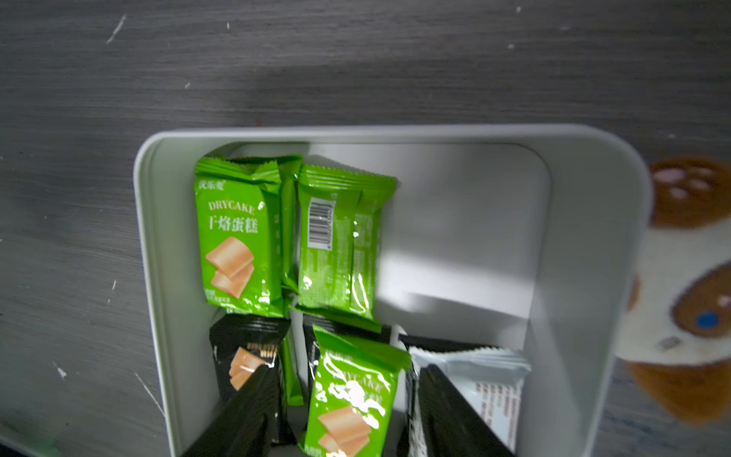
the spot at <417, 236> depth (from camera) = 14.1 cm
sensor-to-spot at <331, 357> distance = 13.2 cm
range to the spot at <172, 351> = 13.0 cm
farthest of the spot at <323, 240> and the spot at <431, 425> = the spot at <323, 240>
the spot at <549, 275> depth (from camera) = 12.1 cm
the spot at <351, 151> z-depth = 14.0 cm
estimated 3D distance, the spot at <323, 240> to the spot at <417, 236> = 5.1 cm
